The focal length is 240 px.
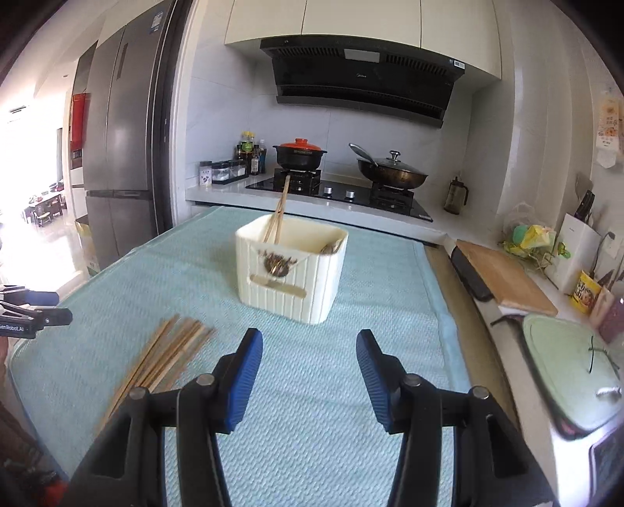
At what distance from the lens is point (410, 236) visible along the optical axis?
753mm

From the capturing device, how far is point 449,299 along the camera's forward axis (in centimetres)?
47.7

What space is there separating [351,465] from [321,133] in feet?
4.53

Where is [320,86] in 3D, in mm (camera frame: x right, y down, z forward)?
(60, -917, 939)

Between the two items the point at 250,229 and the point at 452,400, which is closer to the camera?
the point at 452,400

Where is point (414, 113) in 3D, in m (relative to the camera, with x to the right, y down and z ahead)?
(0.531, -0.782, 0.921)

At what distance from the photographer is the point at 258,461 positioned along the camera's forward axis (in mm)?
184

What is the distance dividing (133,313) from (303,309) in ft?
1.00

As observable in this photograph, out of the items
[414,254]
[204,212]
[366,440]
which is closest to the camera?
[366,440]

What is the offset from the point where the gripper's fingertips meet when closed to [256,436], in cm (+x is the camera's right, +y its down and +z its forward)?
(-5.8, 14.4, 8.1)

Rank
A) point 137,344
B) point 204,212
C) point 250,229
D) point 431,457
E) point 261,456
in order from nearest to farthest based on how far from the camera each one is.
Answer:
1. point 431,457
2. point 261,456
3. point 137,344
4. point 250,229
5. point 204,212

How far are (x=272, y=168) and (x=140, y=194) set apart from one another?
30.14 inches

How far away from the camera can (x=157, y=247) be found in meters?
0.54

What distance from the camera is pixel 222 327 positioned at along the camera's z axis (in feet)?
1.15

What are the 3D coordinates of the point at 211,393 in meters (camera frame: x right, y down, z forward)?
(-0.033, 0.042, 0.070)

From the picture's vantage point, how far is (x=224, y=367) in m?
0.09

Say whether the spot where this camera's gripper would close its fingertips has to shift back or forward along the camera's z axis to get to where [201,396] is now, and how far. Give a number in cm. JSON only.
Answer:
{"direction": "back", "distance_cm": 6.3}

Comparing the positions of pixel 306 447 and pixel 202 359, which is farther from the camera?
pixel 202 359

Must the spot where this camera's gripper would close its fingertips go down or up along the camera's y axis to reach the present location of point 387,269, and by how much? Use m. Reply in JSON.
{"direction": "up", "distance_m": 0.037}

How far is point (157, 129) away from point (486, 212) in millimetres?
1392

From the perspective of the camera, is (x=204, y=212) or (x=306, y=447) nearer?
(x=306, y=447)

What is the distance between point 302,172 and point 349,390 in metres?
0.96

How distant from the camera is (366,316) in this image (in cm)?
40.8

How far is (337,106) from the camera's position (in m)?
1.02

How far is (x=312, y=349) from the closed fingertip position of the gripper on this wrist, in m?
0.22

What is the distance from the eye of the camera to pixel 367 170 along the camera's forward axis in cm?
91.3

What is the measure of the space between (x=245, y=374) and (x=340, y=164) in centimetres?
132.8
